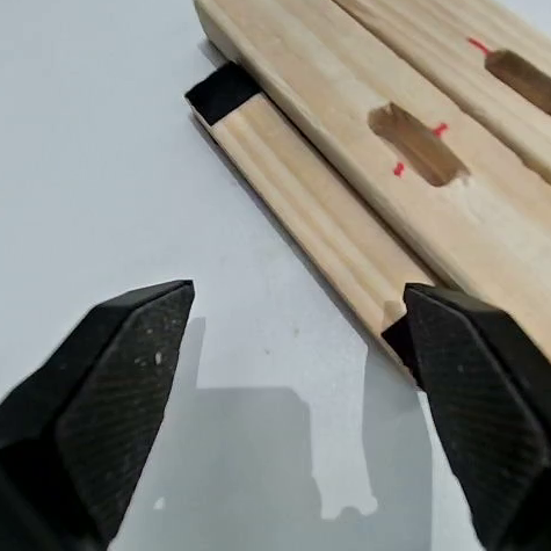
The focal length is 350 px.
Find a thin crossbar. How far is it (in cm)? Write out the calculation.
Pixel: (314, 215)
Edge pixels: (278, 220), (334, 173)
Size in pixels = √((334 - 278)² + (220 - 173)²) = 73 px
Physical size ≈ 2.9 cm
Depth = focal length × physical size / size in pixels = 350 × 2.9 / 73 = 13.9 cm
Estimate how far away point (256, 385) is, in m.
0.124
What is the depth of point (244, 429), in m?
0.120
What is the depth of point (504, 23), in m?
0.145
